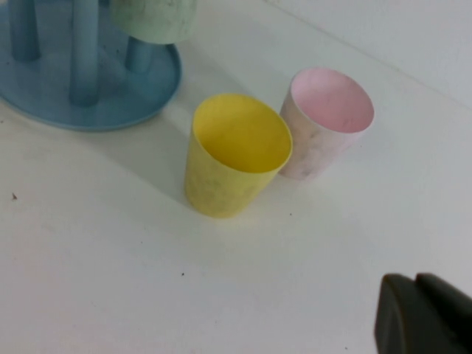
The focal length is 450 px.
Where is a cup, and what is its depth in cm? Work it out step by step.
Pixel: (240, 147)
Edge pixels: (228, 216), (248, 97)
Size in pixels = sqrt((248 - 228)^2 + (216 - 97)^2) = 121 px
True size ≈ 9.9 cm
Distance from the camera = focal length * true size / size in pixels = 450 * 9.9 / 121 = 36.8 cm
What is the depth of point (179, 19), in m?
0.382
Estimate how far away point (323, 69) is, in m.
0.396
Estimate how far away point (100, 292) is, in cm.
31.8
